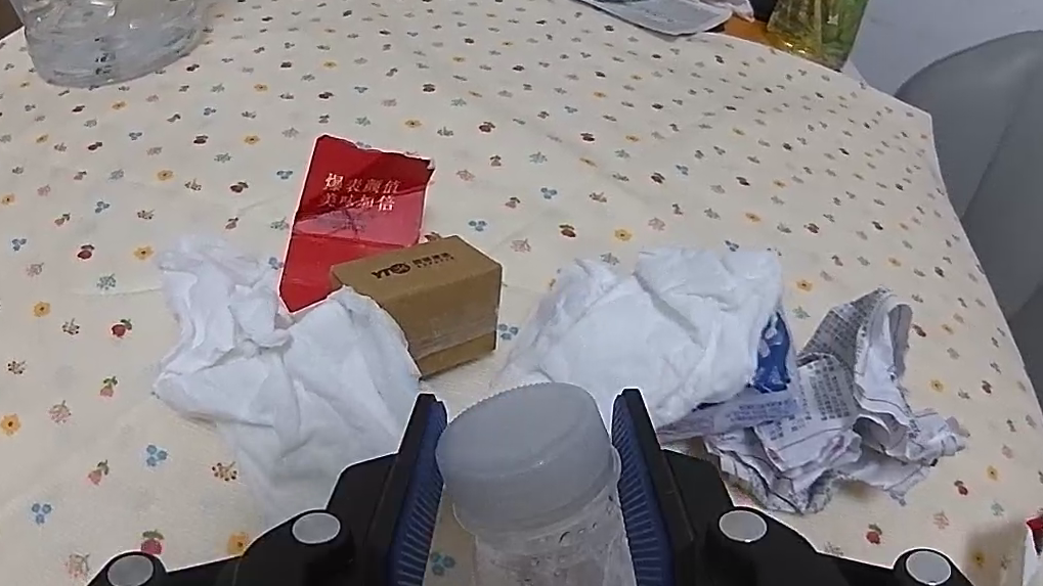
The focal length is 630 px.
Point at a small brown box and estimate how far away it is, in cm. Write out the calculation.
Location: (442, 286)
Edges: (409, 247), (441, 370)
Span in the image = sqrt((441 - 409)**2 + (370 - 247)**2) = 127 px
Real span ~ 3.9 cm
Distance = focal length * real span / span in the image = 630 * 3.9 / 127 = 19.3 cm
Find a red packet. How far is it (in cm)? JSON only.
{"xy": [362, 199], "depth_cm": 22.4}
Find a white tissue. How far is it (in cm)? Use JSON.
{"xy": [311, 393], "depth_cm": 15.2}
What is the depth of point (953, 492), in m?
0.192
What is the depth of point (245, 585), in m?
0.062
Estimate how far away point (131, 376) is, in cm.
17.1
